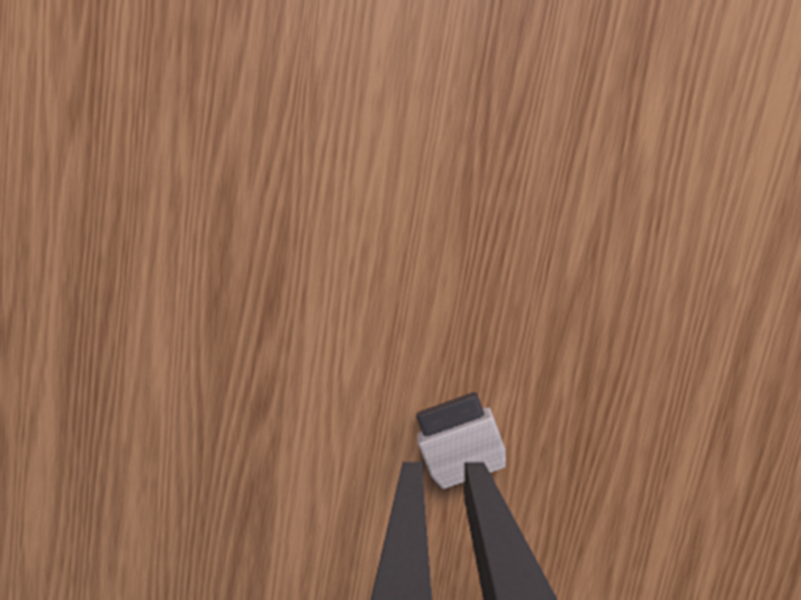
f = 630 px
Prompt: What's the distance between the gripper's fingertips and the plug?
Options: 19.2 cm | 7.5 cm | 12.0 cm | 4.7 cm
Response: 7.5 cm

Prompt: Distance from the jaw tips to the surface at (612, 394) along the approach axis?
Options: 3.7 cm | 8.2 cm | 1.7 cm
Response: 8.2 cm

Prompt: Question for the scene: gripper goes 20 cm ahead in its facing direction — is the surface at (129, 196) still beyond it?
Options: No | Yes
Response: No

